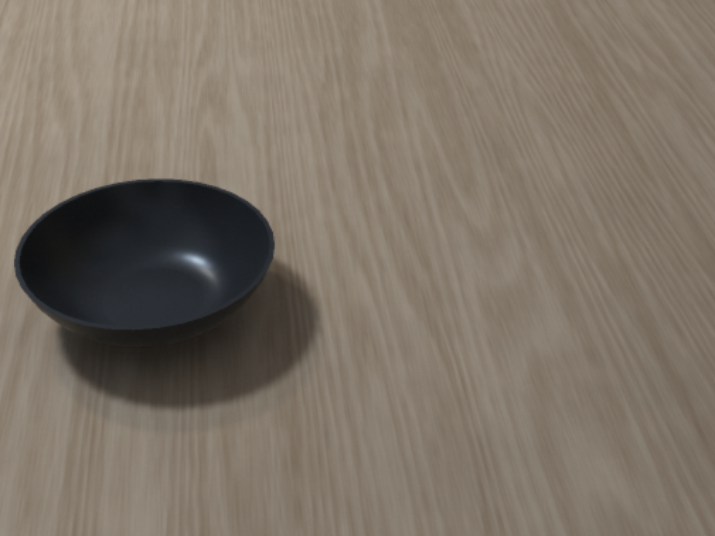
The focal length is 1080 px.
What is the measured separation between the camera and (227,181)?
79.2 cm

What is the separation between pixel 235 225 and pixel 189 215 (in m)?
0.04

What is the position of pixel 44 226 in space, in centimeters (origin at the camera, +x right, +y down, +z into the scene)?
(-19.2, -2.5, 67.5)

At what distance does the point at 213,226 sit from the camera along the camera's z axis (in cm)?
70.7

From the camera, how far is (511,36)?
3.282 feet

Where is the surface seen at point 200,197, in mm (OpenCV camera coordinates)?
(-102, -46, 710)

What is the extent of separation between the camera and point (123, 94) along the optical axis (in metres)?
0.89

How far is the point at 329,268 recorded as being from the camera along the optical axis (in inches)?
28.04

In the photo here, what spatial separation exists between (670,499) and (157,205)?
0.37 meters

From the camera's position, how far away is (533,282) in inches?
27.74

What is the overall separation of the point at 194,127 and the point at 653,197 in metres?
0.35

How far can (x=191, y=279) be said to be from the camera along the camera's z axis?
0.69 m

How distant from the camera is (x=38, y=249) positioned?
667mm

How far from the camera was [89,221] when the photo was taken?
700 mm

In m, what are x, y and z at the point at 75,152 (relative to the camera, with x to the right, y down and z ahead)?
(-0.211, -0.087, 0.820)
